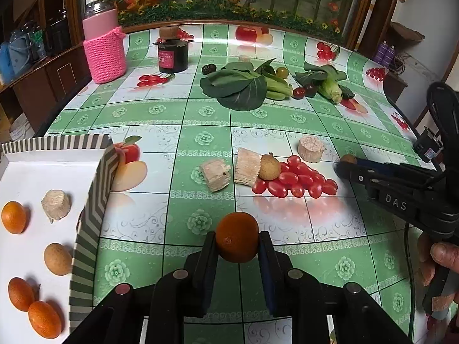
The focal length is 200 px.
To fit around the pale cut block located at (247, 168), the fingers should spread 0.021 meters.
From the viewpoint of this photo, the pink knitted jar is 0.223 meters away.
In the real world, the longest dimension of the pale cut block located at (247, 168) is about 0.031 meters.
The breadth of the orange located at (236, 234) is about 0.024 meters.
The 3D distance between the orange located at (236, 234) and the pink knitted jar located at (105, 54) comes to 0.368 meters.
